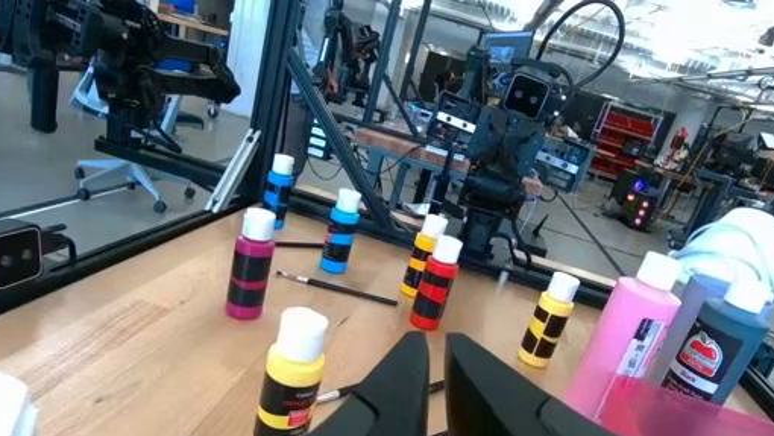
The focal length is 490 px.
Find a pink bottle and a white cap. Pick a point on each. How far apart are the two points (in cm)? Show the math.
Pink bottle: at (644, 304), depth ≈ 37.7 cm
White cap: at (302, 325), depth ≈ 27.8 cm
Difference in the image plane ≈ 24.4 cm
Depth difference = 37.7 − 27.8 = 9.9 cm
Straight-line distance = √(difference in the image plane² + depth difference²) = √(24.4² + 9.9²) = 26.3 cm
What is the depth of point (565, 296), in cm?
48.9
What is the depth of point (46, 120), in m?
3.537
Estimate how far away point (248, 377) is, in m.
0.379
